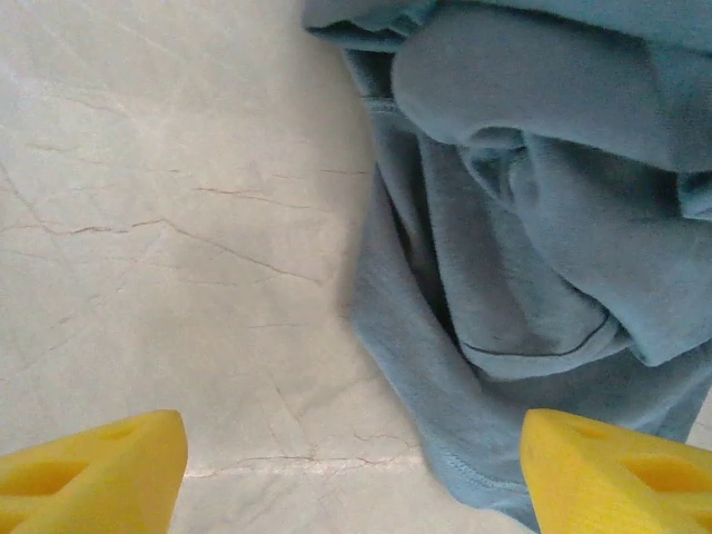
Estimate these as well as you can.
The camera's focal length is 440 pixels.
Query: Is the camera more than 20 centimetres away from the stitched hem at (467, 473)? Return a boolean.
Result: False
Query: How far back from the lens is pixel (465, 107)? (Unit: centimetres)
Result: Approx. 11.0 centimetres
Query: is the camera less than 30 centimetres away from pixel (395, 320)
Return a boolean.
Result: True
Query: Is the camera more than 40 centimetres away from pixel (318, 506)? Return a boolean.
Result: False
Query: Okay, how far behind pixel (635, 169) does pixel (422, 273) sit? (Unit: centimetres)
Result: Approx. 4.4 centimetres
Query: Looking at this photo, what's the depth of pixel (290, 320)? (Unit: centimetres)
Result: Approx. 16.1 centimetres
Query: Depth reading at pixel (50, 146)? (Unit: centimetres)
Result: Approx. 13.9 centimetres
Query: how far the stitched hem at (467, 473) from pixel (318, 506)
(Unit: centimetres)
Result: Approx. 5.8 centimetres
